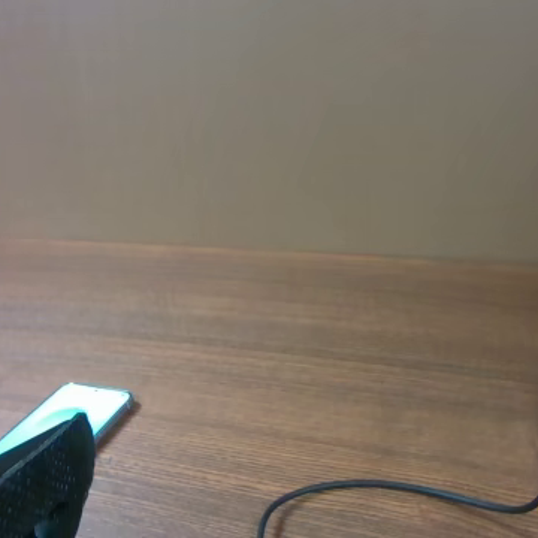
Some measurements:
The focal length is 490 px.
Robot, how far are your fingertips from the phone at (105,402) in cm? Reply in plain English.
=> The gap is 34.3 cm.
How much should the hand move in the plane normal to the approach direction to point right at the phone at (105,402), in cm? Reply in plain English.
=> You'd move 17.8 cm to the left and 18.4 cm down.
